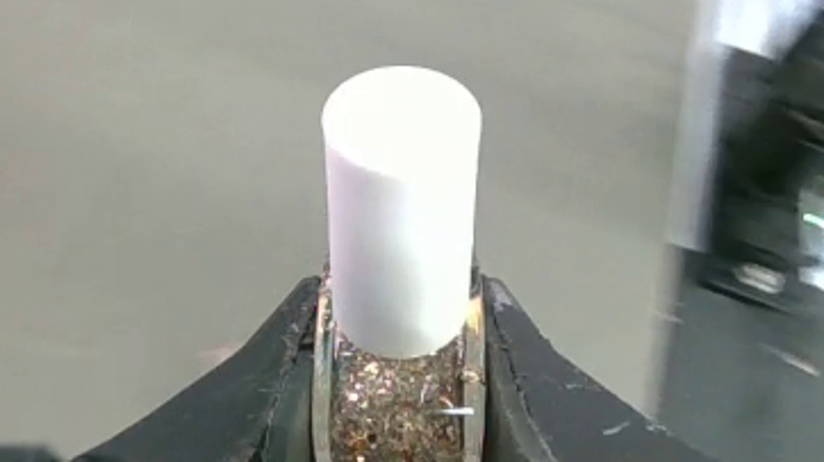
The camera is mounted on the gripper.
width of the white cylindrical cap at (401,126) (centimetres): 1.4
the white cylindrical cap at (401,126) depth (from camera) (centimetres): 8.4
